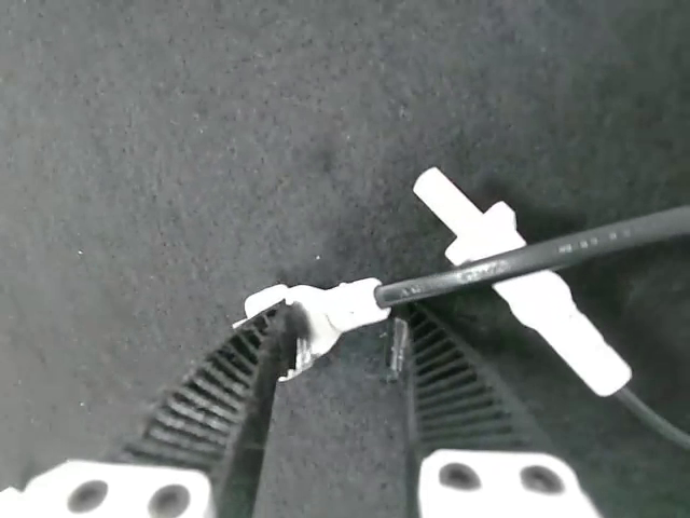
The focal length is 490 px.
Operator: How much distance separates the camera from the spot at (236, 92)? No need to be exact.
Robot: 0.13 metres
Operator: The spot at (494, 300) and the spot at (43, 240): which is further from the camera?
Robot: the spot at (43, 240)
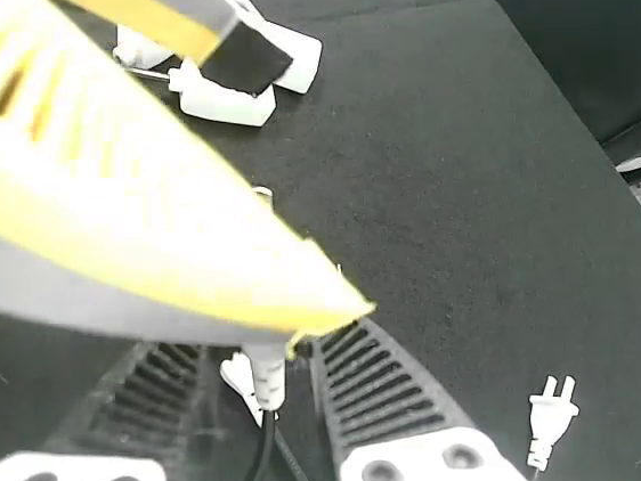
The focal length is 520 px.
Operator: How much distance separates the camera from the spot at (155, 356)? No need to be exact.
Robot: 0.10 metres
Operator: The spot at (384, 189) and the spot at (556, 135): which is further from the camera?
Robot: the spot at (556, 135)
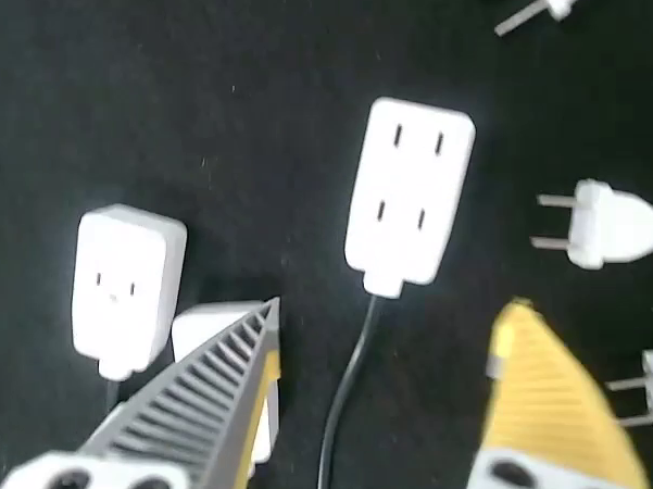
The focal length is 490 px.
Operator: How much distance separates the camera from the double socket at (407, 193)? No need to be exact.
Robot: 0.14 metres
Operator: The spot at (501, 463) and the spot at (309, 39): which is further from the camera?
Robot: the spot at (309, 39)
